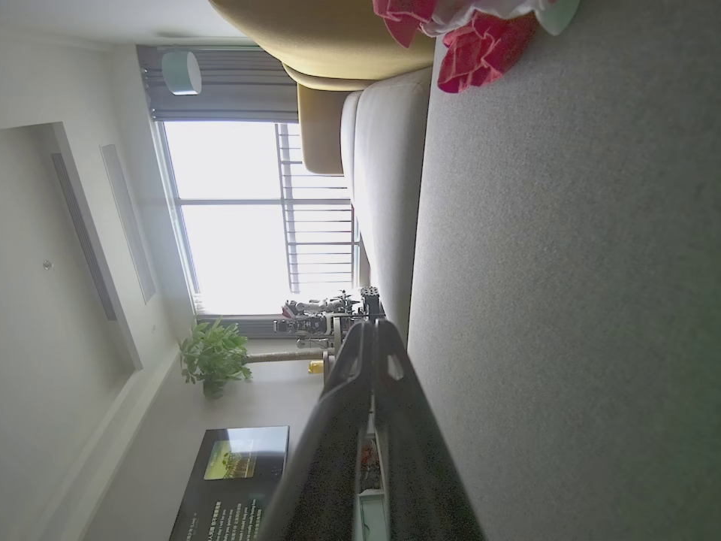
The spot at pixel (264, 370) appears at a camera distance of twelve feet.
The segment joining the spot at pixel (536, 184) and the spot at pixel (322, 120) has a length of eight feet.
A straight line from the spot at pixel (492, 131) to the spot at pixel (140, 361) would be twelve feet long.
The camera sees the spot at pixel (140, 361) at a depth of eleven feet.
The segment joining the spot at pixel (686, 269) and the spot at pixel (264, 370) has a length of thirteen feet.
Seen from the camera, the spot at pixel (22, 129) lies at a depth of seven feet.
